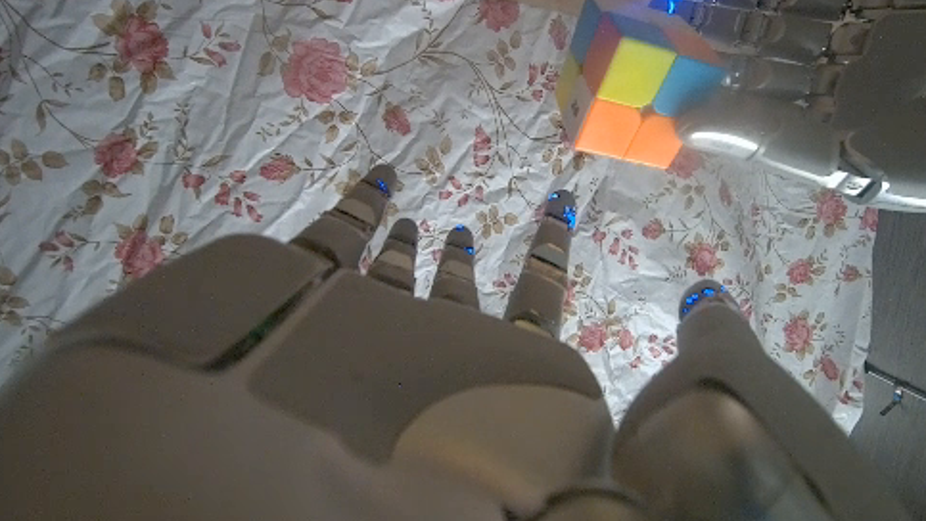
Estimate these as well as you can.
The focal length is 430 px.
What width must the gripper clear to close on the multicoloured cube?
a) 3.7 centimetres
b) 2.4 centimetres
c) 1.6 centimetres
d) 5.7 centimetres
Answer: d
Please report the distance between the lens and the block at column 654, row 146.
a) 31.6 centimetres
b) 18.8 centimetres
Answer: b
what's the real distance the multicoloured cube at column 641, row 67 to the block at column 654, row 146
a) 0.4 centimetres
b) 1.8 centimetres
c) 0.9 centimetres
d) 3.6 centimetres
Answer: d
